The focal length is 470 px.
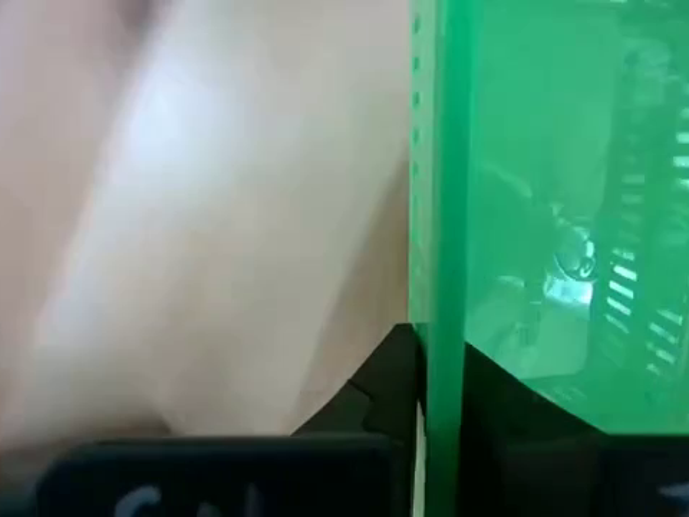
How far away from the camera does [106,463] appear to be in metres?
0.04

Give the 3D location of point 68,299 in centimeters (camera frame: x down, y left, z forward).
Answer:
(1.4, 9.5, 16.5)

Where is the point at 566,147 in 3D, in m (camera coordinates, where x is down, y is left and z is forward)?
(-0.038, -0.077, 0.156)

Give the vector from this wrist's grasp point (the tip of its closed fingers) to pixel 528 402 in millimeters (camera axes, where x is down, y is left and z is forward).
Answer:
(1, -10, -43)

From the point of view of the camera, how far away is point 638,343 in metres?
0.17

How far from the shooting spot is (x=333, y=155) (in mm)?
169

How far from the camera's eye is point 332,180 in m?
0.17

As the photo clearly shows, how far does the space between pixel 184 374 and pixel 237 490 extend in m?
0.15

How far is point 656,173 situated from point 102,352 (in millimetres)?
208

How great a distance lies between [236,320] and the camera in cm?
17.3

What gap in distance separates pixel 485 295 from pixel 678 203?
0.08 m

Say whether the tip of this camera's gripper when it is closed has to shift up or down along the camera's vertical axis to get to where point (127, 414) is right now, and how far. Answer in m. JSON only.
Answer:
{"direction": "down", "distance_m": 0.037}

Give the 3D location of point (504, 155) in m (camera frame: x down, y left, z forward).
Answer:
(-0.035, -0.054, 0.154)

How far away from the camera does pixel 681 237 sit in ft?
0.54

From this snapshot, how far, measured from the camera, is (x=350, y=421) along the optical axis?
0.06m

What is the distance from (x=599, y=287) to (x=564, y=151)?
0.172 feet

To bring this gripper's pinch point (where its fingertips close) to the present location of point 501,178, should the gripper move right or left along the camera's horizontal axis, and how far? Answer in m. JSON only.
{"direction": "right", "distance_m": 0.037}

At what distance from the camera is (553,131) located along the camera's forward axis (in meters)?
0.15

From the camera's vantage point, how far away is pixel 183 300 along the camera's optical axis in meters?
0.17

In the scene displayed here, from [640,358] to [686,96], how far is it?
0.319ft

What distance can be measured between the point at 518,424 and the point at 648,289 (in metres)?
0.14

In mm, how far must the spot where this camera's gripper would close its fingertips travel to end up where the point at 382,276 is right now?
71
